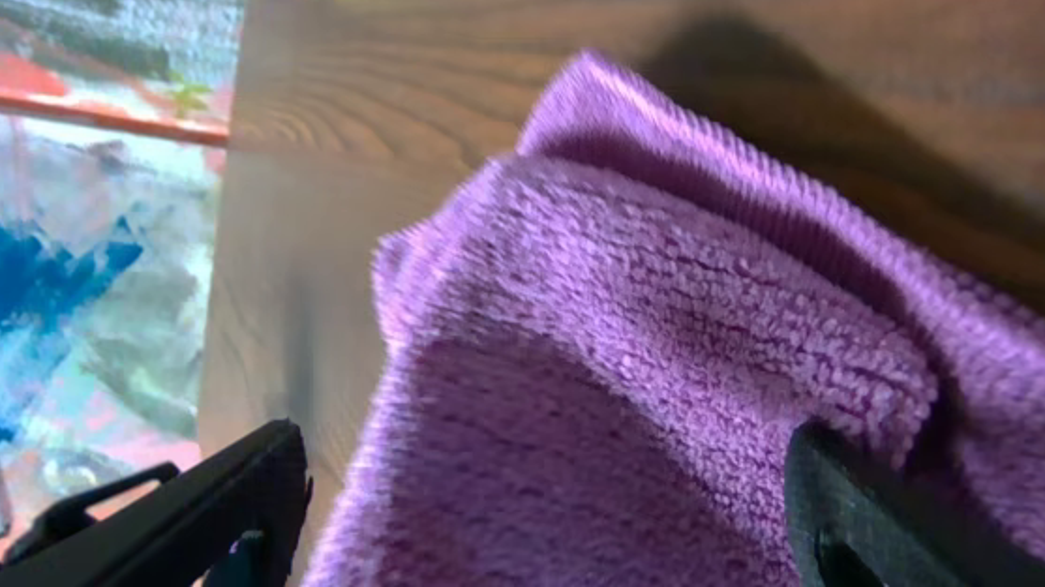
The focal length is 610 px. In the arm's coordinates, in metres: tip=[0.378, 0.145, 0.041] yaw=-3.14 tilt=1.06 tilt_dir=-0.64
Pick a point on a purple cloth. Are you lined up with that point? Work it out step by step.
Purple cloth: pixel (650, 302)
Spot straight below the gripper: (677, 447)
Gap right in the image: about -0.001 m
Gap up in the image: about 0.026 m
Image right, in the arm's axes = (cos(yaw), sin(yaw)) = (cos(-3.14), sin(-3.14)) = (-1.000, -0.002)
Image up, in the arm's axes = (-sin(yaw), cos(yaw)) = (0.002, -1.000)
Move = gap right * image right + gap up * image up = -0.001 * (-1.000, -0.002) + 0.026 * (0.002, -1.000) = (0.001, -0.026) m
Target = tip + move = (0.378, 0.145) + (0.001, -0.026) = (0.379, 0.119) m
Length of the move = sqrt(0.001^2 + (-0.026)^2) = 0.026 m
Lined up (within 0.02 m)? 0.026 >= 0.02, so no
